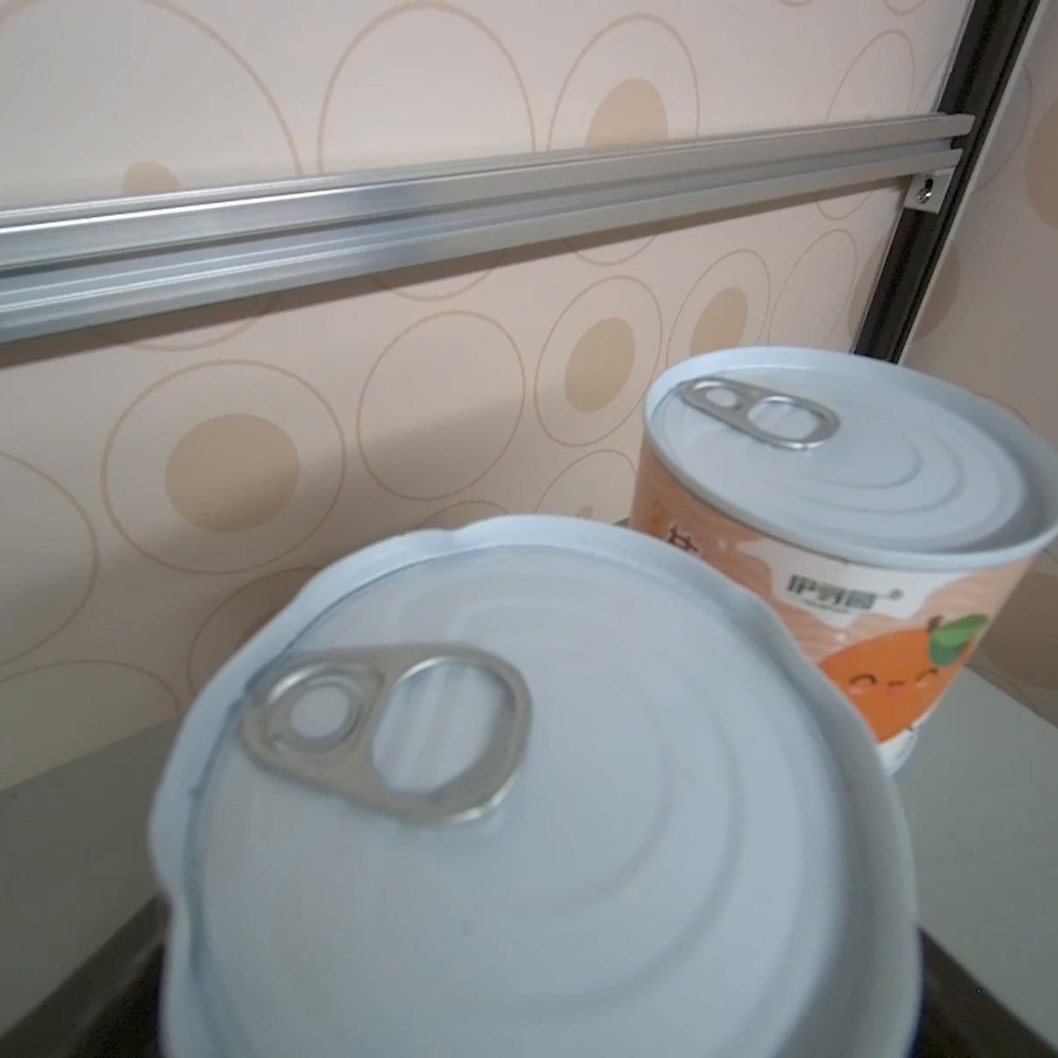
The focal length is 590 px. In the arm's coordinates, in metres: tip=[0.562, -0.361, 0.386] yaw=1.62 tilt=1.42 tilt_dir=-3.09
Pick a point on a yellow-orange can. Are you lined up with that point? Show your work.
Yellow-orange can: pixel (841, 479)
Going straight down, the gripper lands at: (515, 873)
Error right in the picture ≈ 0.059 m
Error up in the picture ≈ 0.044 m
Picture right, in the arm's axes = (cos(yaw), sin(yaw)) = (cos(1.62), sin(1.62)) = (-0.049, 0.999)
Picture up, in the arm's axes = (-sin(yaw), cos(yaw)) = (-0.999, -0.049)
Move = error right * picture right + error up * picture up = 0.059 * (-0.049, 0.999) + 0.044 * (-0.999, -0.049) = (-0.047, 0.057) m
Goal = tip + move = (0.562, -0.361) + (-0.047, 0.057) = (0.515, -0.304) m
Length of the move = sqrt((-0.047)^2 + 0.057^2) = 0.074 m
Lined up (within 0.02 m)? 0.074 >= 0.02, so no
